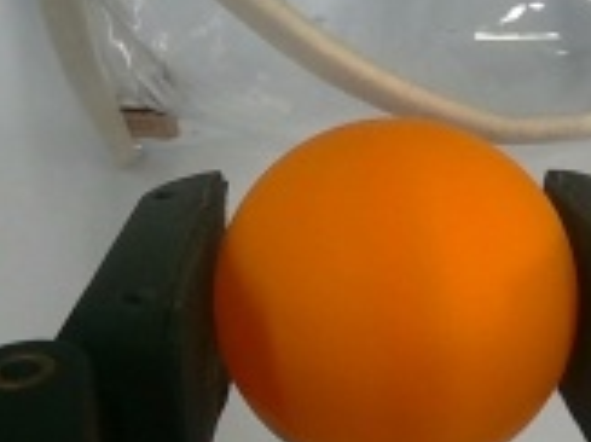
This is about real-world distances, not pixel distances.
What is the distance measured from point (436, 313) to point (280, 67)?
0.250 meters

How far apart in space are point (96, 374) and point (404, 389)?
32 millimetres

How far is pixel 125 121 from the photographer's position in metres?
0.273

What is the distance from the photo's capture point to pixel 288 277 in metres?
0.088

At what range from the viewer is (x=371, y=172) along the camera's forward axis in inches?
3.57

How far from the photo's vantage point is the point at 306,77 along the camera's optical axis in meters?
0.321

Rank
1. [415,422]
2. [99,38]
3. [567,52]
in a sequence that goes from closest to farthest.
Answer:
[415,422]
[99,38]
[567,52]

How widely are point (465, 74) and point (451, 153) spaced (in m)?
0.238

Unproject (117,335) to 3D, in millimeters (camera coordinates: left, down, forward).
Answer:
(17, 11, 76)

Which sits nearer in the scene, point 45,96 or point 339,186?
point 339,186

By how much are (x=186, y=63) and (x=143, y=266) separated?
25.0cm

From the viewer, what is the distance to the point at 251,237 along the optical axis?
0.093 metres

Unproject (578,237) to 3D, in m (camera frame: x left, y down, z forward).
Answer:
(-0.034, 0.002, 0.094)

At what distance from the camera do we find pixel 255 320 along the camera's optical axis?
9.0 cm

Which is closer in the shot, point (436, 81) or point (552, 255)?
point (552, 255)

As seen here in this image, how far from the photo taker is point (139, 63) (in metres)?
0.327

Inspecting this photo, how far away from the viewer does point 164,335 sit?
0.076 metres

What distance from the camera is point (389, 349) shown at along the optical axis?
0.273 feet

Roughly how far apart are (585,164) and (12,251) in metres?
0.233

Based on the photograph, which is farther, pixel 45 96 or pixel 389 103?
pixel 45 96

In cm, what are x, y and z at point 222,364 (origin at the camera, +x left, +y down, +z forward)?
(0.9, 1.8, 9.7)

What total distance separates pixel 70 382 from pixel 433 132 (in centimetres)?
5.1

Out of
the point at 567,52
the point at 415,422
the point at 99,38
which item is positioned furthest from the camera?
the point at 567,52
